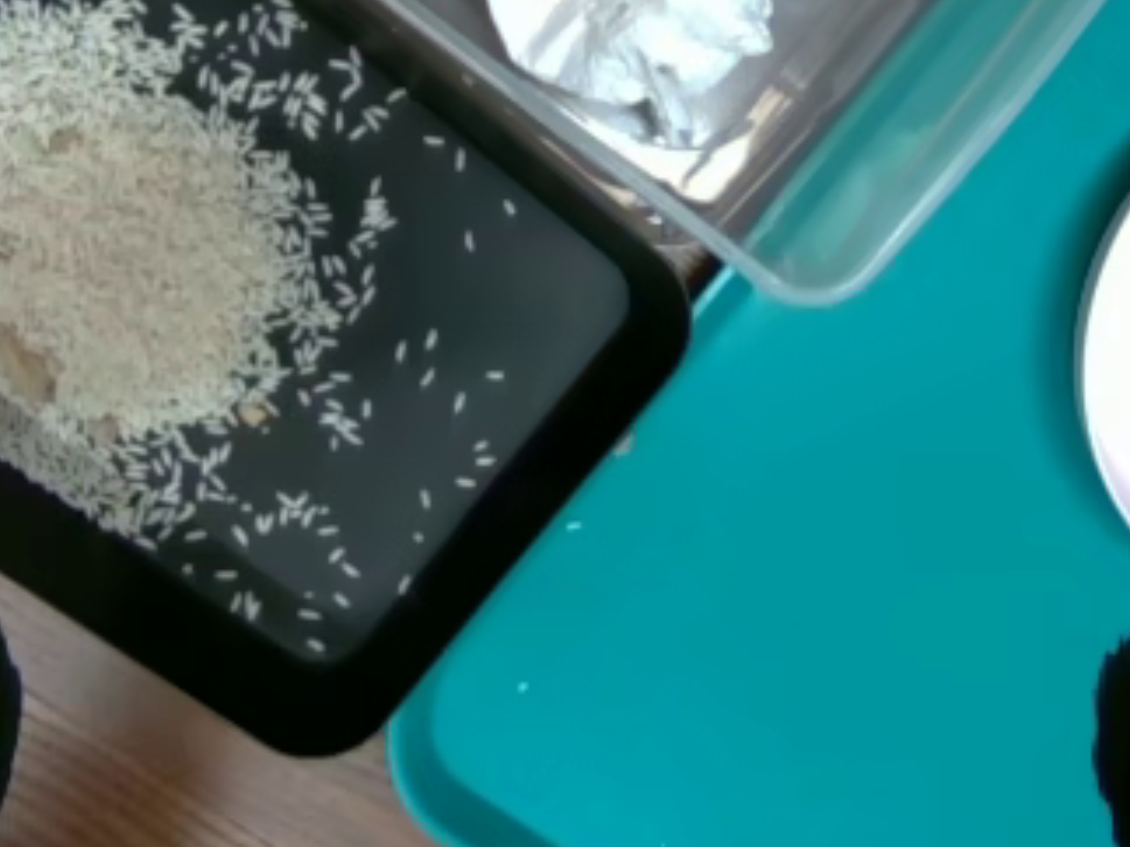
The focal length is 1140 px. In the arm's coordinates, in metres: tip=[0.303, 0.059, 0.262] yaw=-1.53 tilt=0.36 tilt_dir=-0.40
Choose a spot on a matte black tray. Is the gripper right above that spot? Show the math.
Matte black tray: pixel (502, 292)
Where the gripper would land: (424, 270)
Offset right in the image ≈ 0.025 m
Offset up in the image ≈ -0.008 m
Image right, in the arm's axes = (cos(yaw), sin(yaw)) = (cos(-1.53), sin(-1.53)) = (0.041, -0.999)
Image up, in the arm's axes = (-sin(yaw), cos(yaw)) = (0.999, 0.041)
Move = offset right × image right + offset up × image up = 0.025 × (0.041, -0.999) + (-0.008) × (0.999, 0.041) = (-0.007, -0.025) m
Target = tip + move = (0.303, 0.059) + (-0.007, -0.025) = (0.296, 0.034) m
Length of the move = √((-0.007)² + (-0.025)²) = 0.026 m
Lined up (within 0.02 m)? 0.026 ≥ 0.02, so no
